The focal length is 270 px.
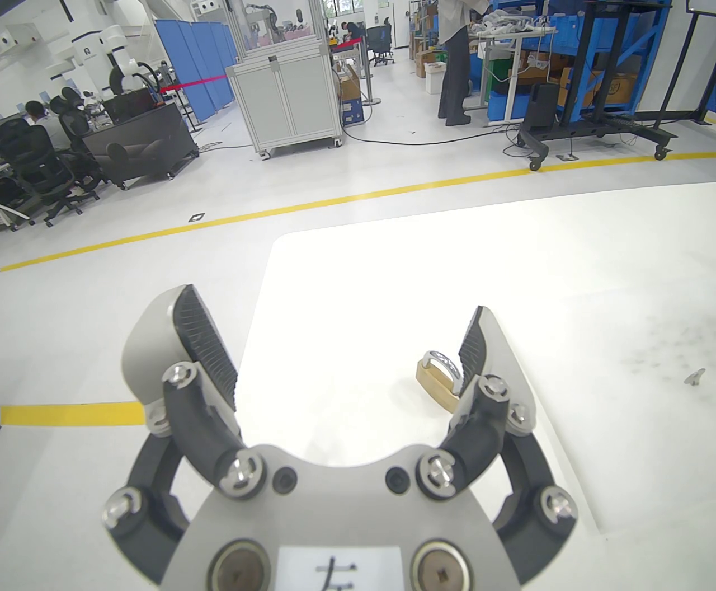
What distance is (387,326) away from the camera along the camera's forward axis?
31.2 centimetres

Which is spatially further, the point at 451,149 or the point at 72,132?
the point at 72,132

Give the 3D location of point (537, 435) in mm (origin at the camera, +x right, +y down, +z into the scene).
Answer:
(156, 114, 212)

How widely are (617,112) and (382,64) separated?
245.40 inches

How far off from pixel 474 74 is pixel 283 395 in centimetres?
442.5

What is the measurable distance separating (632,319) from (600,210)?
0.710ft

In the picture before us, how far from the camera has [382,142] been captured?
109.51 inches

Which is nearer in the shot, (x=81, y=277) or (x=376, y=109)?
(x=81, y=277)

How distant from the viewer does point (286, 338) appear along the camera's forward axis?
0.322 meters

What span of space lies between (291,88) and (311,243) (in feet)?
9.875

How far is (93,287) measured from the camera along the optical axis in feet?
5.926

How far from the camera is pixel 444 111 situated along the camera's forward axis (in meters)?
2.832

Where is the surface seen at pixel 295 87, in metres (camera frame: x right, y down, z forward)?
(-0.531, -2.106, 2.620)

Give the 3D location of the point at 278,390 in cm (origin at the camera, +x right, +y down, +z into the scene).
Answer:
(-7.3, 9.8, 27.9)

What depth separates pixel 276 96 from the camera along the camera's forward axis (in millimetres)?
2672

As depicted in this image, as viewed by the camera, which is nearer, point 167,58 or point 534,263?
point 534,263

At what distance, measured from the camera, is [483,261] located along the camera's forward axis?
35.3cm

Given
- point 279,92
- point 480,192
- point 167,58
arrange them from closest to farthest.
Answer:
point 480,192
point 279,92
point 167,58

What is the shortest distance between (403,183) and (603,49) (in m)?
1.676

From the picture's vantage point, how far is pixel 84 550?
0.772 metres

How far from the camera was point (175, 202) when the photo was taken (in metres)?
2.613

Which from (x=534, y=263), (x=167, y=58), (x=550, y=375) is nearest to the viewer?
(x=550, y=375)

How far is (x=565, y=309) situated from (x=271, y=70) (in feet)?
10.784
